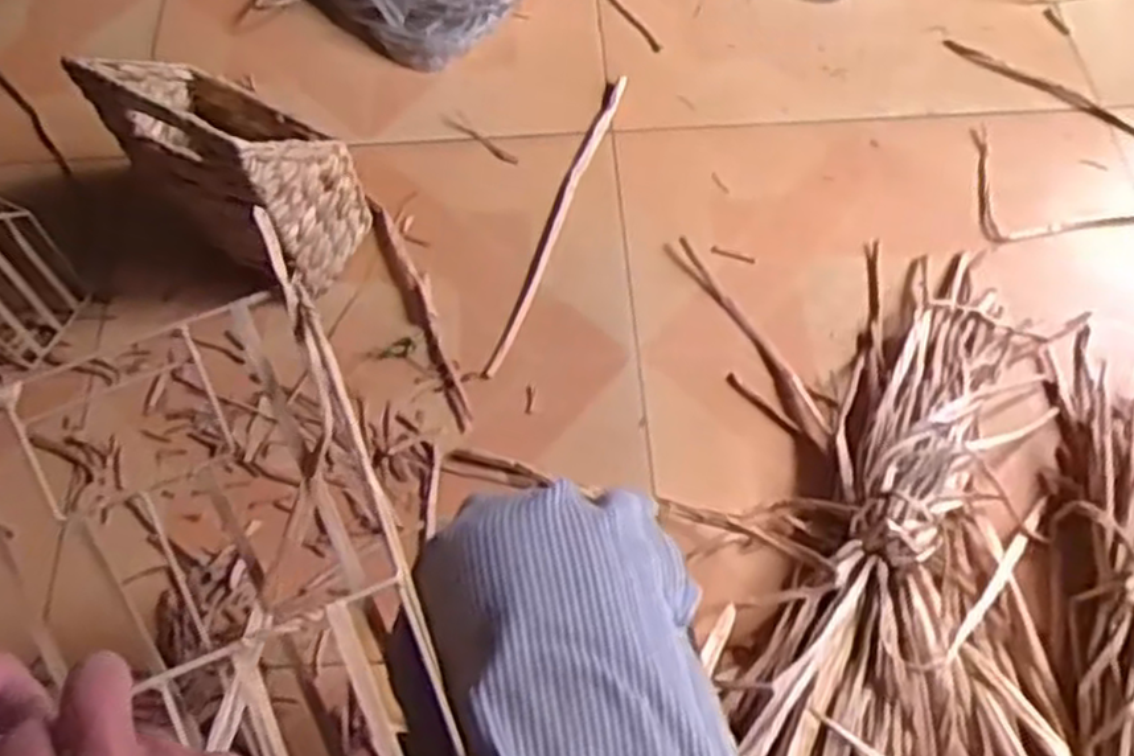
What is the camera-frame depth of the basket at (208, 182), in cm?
99.5
